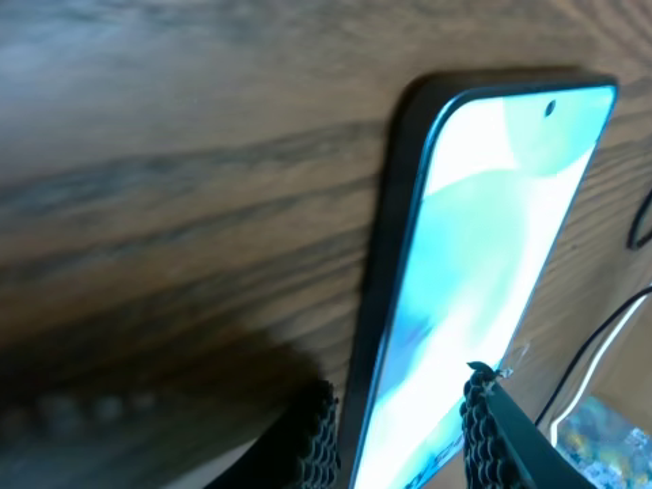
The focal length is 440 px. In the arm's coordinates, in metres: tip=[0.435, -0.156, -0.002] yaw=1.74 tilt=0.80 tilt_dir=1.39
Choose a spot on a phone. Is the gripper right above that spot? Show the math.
Phone: pixel (496, 129)
Going straight down, the gripper lands at: (362, 384)
Offset right in the picture ≈ 0.032 m
Offset up in the picture ≈ 0.051 m
Picture right, in the arm's axes = (cos(yaw), sin(yaw)) = (cos(1.74), sin(1.74)) = (-0.168, 0.986)
Picture up, in the arm's axes = (-sin(yaw), cos(yaw)) = (-0.986, -0.168)
Move = offset right × picture right + offset up × picture up = 0.032 × (-0.168, 0.986) + 0.051 × (-0.986, -0.168) = (-0.056, 0.023) m
New position = tip + move = (0.435, -0.156) + (-0.056, 0.023) = (0.379, -0.133) m
Distance to move = √((-0.056)² + 0.023²) = 0.061 m
Lined up (within 0.02 m)? 0.061 ≥ 0.02, so no
